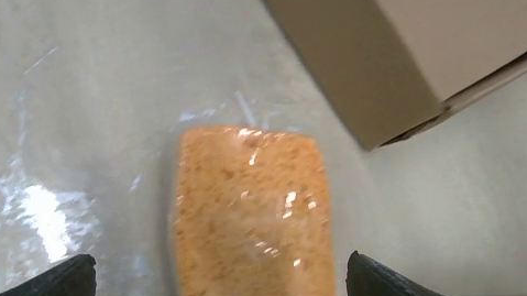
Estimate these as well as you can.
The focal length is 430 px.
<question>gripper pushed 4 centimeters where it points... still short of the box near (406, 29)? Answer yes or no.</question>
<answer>yes</answer>
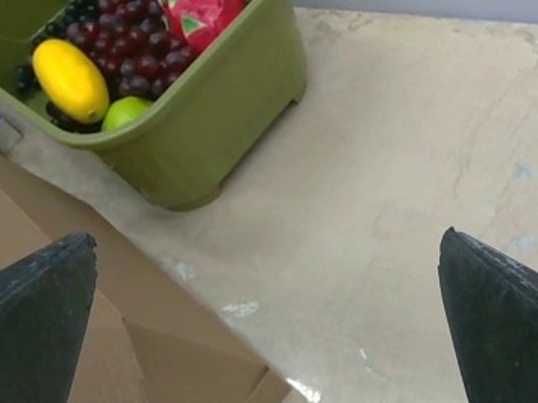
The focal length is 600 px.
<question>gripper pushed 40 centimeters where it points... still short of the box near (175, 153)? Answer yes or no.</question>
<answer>no</answer>
